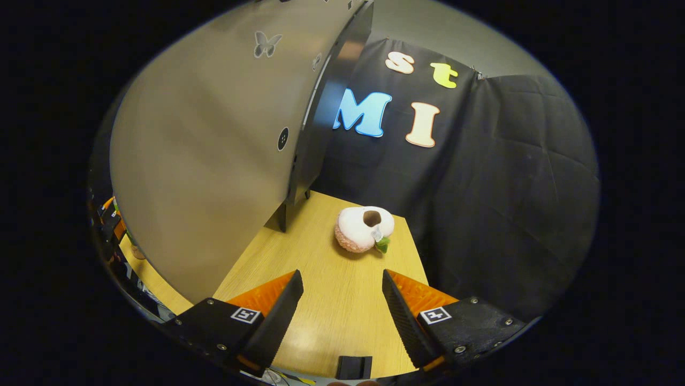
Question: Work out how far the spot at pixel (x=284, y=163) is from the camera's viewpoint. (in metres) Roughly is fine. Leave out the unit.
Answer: 0.31

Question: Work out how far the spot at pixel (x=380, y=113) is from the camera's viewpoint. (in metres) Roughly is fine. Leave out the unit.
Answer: 0.75

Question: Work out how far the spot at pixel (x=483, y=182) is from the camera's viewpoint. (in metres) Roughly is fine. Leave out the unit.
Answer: 0.60

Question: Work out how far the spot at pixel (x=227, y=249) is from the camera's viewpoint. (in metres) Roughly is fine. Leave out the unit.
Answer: 0.17

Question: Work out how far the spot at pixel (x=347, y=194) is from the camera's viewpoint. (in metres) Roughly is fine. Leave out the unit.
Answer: 0.86

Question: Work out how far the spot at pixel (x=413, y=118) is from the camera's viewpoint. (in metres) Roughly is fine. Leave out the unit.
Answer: 0.76

